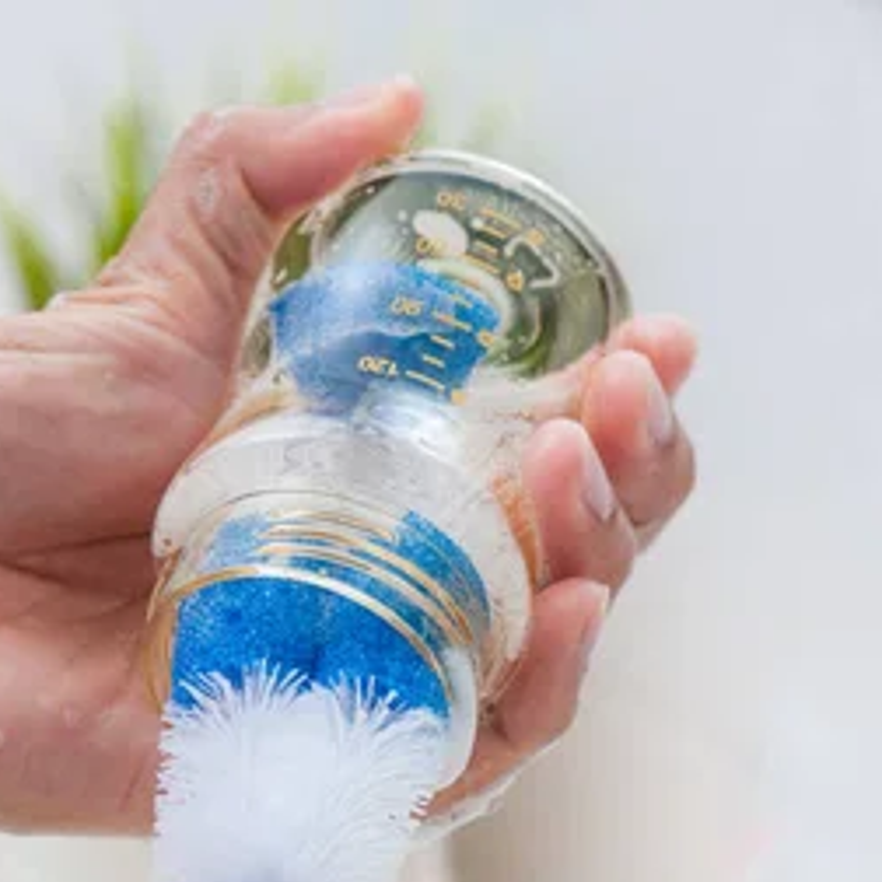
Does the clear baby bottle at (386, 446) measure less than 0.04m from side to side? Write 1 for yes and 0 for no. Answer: 0
